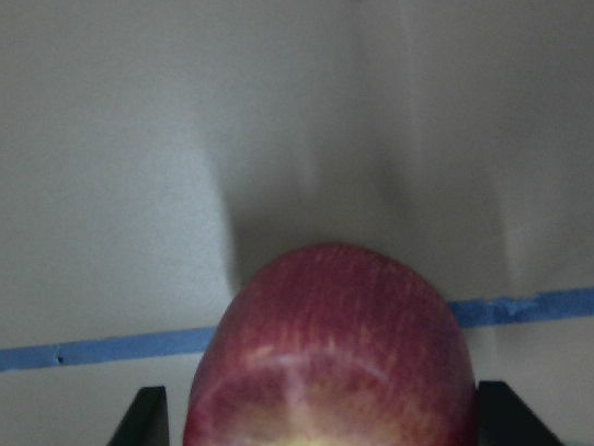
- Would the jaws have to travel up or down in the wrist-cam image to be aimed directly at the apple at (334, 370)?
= up
